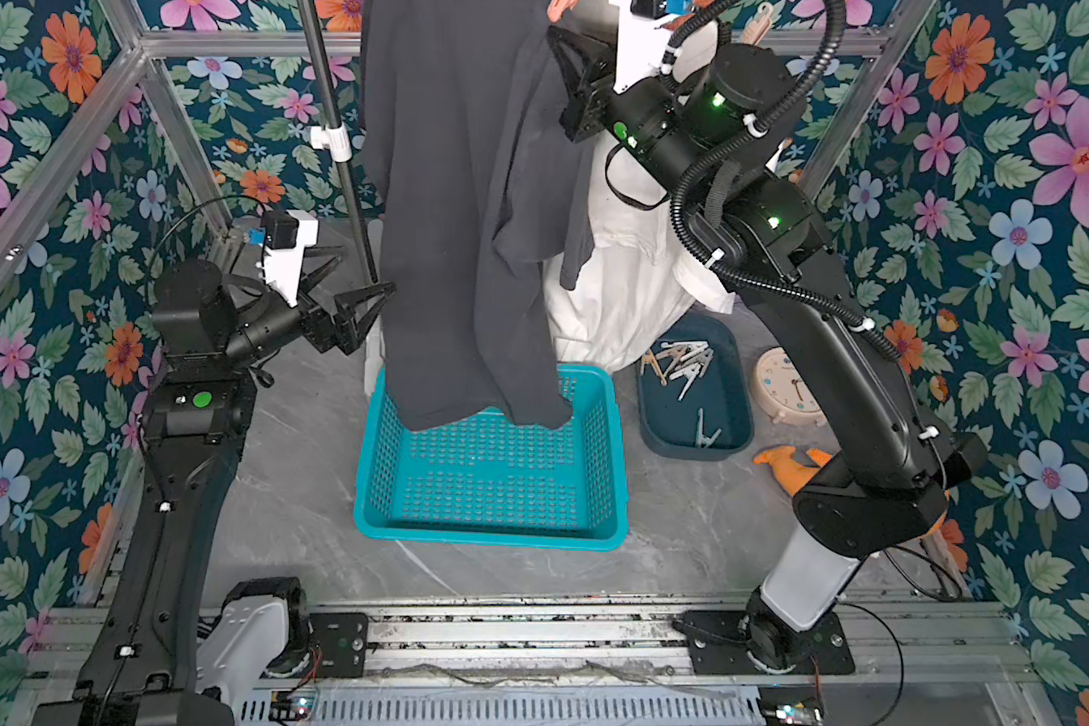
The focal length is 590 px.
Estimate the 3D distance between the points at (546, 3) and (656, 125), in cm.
15.3
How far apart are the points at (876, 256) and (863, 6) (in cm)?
40.7
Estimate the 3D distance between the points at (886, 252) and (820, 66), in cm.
80.1
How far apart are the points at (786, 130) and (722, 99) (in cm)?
4.7
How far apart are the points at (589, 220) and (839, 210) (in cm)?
67.2
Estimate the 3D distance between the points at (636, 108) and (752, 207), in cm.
14.8
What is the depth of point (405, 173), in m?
0.815
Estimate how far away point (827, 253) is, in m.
0.448
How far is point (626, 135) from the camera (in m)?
0.494
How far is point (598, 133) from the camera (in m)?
0.525
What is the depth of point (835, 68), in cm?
100.4
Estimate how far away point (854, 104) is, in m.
1.023
